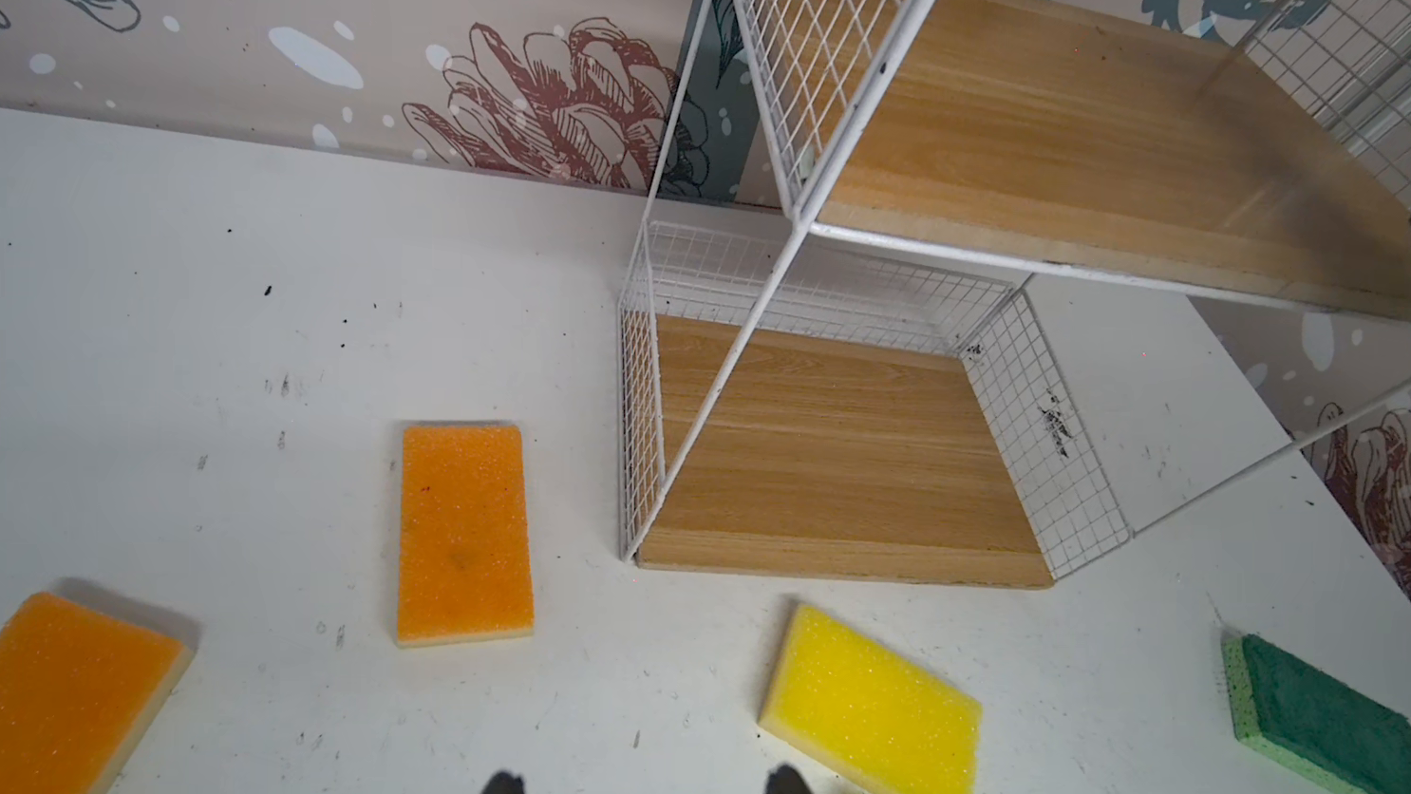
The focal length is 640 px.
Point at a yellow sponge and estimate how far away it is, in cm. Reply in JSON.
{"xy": [856, 707], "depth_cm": 35.0}
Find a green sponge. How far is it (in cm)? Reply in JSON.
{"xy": [1325, 730], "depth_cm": 41.5}
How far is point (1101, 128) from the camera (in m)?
0.259
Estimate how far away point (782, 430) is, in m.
0.449
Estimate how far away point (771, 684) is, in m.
0.364
